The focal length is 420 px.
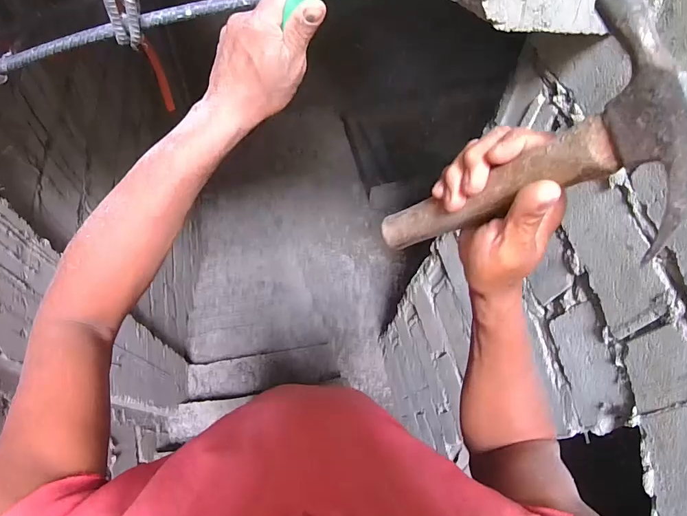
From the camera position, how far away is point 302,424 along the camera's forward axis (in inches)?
14.17

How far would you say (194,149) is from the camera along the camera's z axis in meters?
0.322

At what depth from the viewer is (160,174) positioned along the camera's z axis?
0.317 m

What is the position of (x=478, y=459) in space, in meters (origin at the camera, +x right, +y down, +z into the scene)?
(0.158, 0.226, 0.417)

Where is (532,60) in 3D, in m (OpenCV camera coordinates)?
(0.402, -0.378, 0.727)

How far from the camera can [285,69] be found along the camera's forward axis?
0.318 metres

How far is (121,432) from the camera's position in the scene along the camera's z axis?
3.472 feet

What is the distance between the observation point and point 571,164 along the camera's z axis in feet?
0.670

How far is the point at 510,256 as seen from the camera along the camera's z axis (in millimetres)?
254

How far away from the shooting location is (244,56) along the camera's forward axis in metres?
0.308

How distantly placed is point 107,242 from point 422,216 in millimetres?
264

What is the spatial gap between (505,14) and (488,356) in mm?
381

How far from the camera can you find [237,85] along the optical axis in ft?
1.036

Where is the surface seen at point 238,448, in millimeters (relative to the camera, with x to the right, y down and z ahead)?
(-78, 155, 306)
